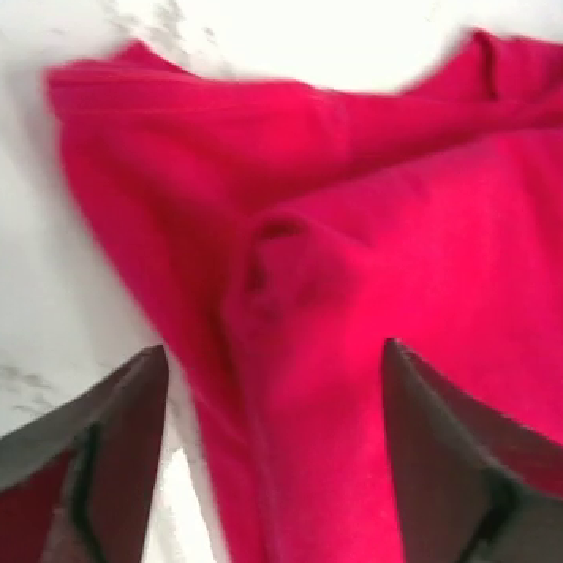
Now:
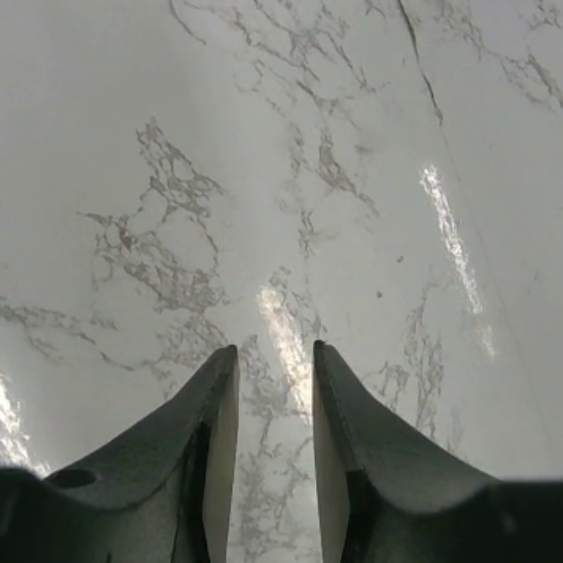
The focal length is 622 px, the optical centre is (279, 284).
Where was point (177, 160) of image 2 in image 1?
out of view
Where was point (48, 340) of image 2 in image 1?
out of view
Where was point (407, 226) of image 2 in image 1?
out of view
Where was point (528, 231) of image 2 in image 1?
out of view
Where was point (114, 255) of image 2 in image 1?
out of view
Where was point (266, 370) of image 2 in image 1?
out of view
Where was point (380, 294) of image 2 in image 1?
out of view
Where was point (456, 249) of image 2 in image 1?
out of view
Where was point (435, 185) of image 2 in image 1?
out of view
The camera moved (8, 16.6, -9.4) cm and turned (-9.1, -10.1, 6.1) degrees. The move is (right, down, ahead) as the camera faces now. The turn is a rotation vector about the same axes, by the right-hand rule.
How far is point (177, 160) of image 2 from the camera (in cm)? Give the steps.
Same point in image 1: out of view, so can't triangulate
Estimated depth ≈ 29.7 cm
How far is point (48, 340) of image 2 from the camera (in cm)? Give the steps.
Same point in image 1: out of view, so can't triangulate
Estimated depth ≈ 28.1 cm
